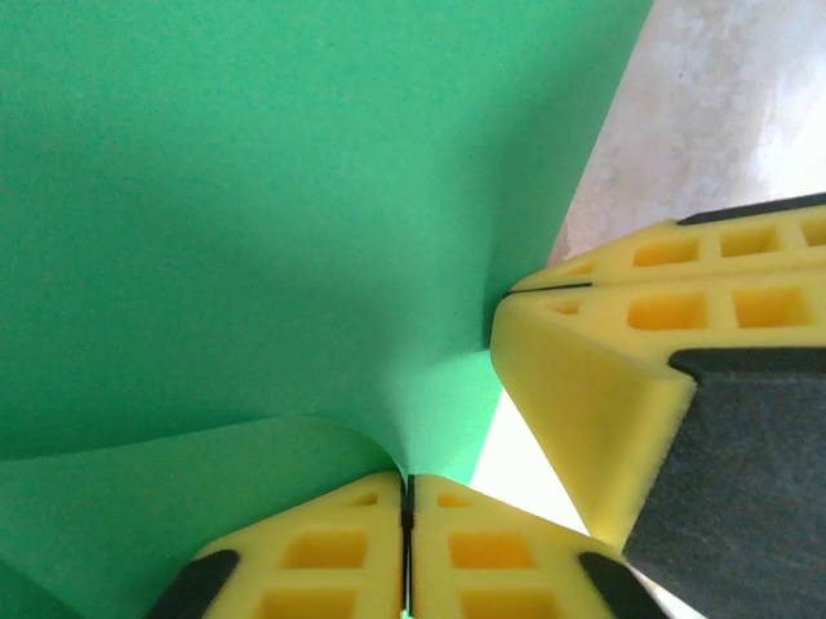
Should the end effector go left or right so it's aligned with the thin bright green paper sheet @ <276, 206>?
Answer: left
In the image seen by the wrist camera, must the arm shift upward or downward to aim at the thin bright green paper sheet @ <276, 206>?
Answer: up
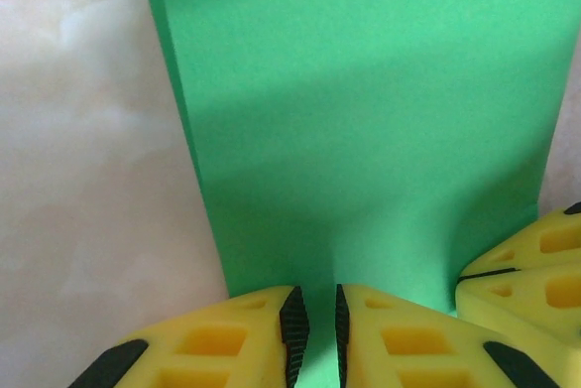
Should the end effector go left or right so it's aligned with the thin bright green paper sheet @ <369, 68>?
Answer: right
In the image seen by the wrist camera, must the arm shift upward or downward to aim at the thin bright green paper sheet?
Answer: up
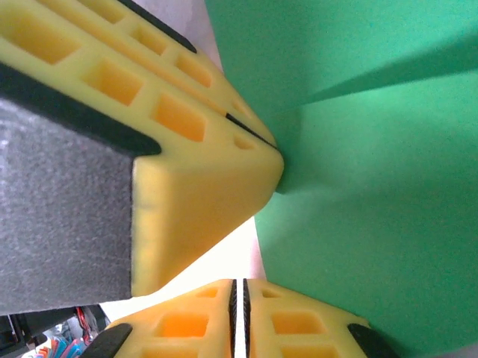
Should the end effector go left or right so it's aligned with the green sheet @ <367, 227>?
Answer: right
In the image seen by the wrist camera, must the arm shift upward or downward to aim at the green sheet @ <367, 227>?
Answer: up
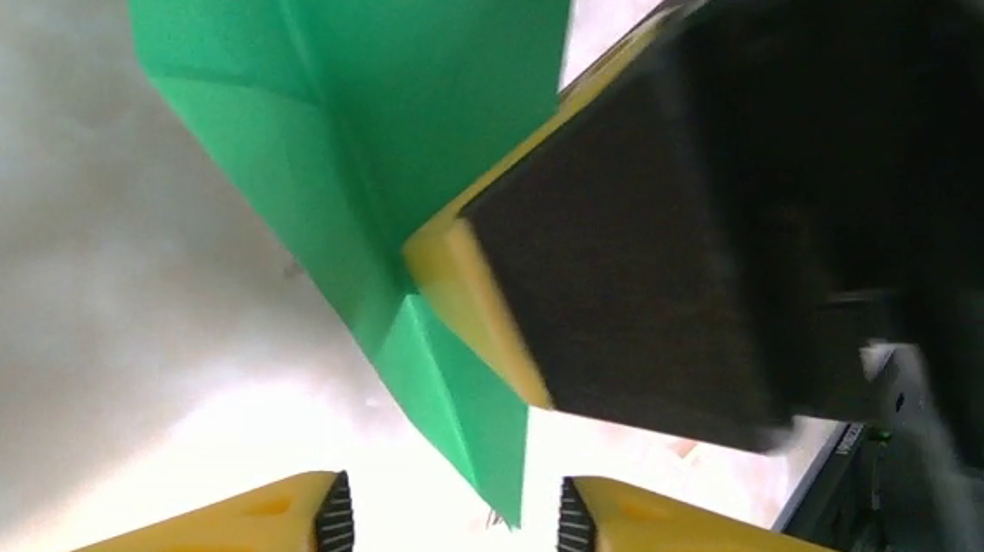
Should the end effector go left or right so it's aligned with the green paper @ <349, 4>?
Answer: left
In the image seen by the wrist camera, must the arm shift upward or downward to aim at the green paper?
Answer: up
